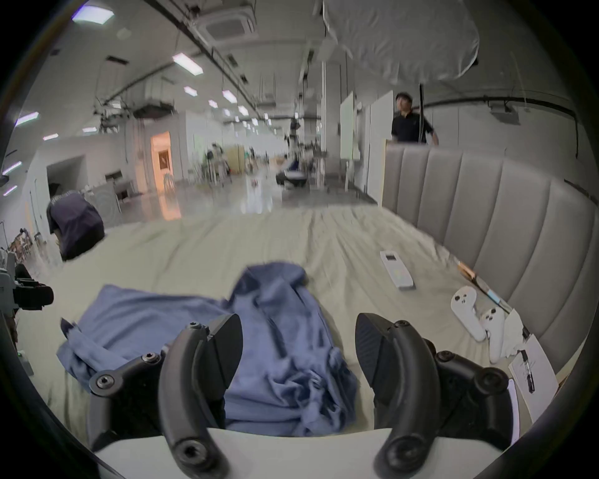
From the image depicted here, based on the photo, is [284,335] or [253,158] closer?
[284,335]

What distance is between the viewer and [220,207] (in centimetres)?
291.1

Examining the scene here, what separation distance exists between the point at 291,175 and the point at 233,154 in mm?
3674

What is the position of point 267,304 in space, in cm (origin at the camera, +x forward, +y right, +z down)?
(31.3, -6.1, 12.0)

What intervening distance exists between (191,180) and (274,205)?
4.88 meters

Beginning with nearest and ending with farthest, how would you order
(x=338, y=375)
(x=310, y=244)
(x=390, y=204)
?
1. (x=338, y=375)
2. (x=310, y=244)
3. (x=390, y=204)

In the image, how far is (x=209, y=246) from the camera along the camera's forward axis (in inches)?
21.42

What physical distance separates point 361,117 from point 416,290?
391.1 centimetres

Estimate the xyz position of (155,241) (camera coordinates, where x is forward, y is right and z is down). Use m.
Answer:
(0.577, -0.599, 0.006)

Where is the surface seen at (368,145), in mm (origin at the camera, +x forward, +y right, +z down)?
(2838, 1278, -1761)

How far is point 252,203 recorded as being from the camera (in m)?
2.94

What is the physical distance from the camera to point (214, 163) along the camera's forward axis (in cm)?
518.6

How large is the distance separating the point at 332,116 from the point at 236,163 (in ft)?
12.64

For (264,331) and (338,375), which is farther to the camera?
(264,331)

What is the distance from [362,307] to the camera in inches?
12.65

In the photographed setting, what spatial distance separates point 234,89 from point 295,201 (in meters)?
6.14

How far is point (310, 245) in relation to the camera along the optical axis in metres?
0.54

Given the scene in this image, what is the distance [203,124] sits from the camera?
17.639 ft

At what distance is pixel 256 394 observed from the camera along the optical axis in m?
0.17

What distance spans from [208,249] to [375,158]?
299.0 cm

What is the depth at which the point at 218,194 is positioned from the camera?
3.79 m

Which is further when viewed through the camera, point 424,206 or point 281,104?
point 281,104

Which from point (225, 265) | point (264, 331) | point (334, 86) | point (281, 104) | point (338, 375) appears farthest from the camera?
point (281, 104)
